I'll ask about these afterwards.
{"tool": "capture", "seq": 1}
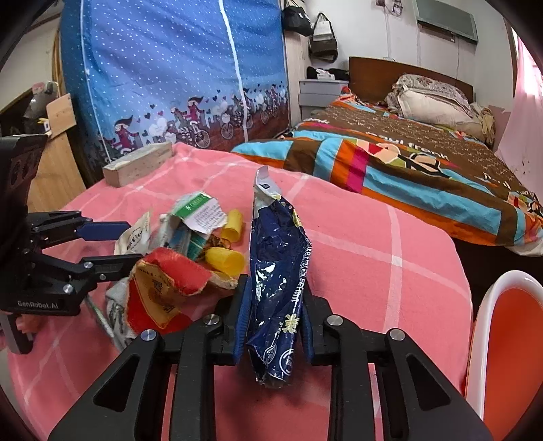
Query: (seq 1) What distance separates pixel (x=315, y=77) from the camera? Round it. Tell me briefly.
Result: Roughly 167 cm from the viewpoint.
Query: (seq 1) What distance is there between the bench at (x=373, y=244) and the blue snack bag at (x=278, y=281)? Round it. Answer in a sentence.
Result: It comes to 9 cm.
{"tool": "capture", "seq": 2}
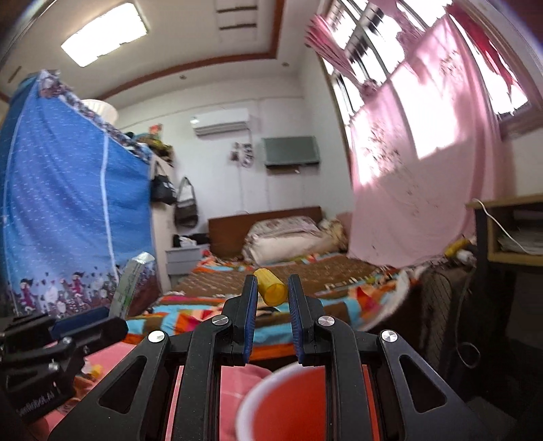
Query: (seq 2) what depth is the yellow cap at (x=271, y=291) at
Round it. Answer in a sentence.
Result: It's about 11 cm away.
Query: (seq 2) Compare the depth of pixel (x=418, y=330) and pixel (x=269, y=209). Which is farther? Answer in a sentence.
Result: That would be pixel (x=269, y=209).
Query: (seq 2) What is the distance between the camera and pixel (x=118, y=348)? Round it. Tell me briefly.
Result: Estimated at 28 cm.
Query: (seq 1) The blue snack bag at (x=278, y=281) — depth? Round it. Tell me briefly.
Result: 10 cm or so.
